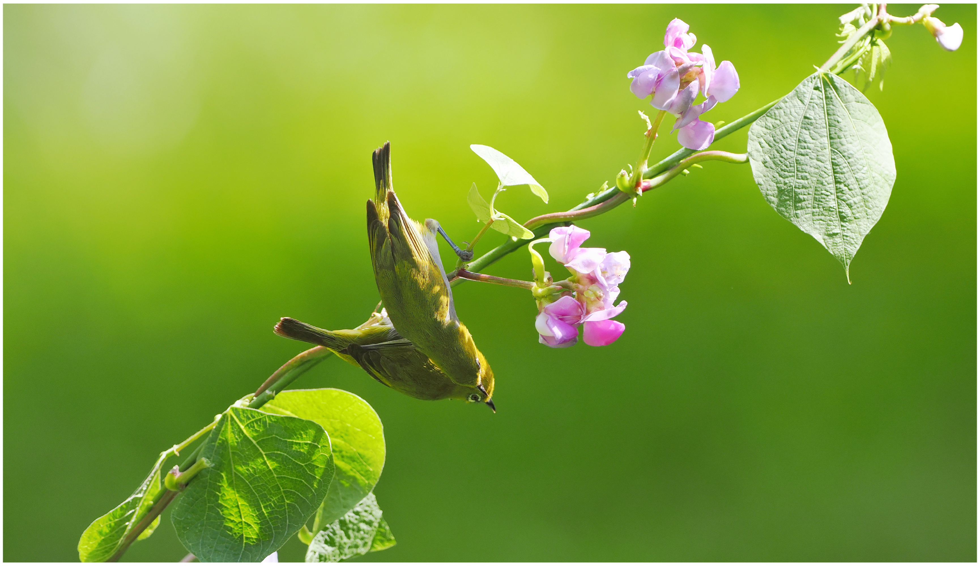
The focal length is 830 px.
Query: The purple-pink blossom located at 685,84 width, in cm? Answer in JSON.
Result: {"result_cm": 4.4}
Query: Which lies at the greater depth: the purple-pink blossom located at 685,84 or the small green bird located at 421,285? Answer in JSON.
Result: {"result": "small green bird"}
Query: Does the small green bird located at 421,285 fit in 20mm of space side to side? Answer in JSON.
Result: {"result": false}
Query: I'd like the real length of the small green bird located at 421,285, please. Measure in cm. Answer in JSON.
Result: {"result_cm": 12.1}
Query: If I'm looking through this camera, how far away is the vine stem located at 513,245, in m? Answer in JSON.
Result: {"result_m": 0.307}
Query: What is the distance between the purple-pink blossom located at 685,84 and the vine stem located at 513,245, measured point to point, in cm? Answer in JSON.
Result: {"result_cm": 8.3}
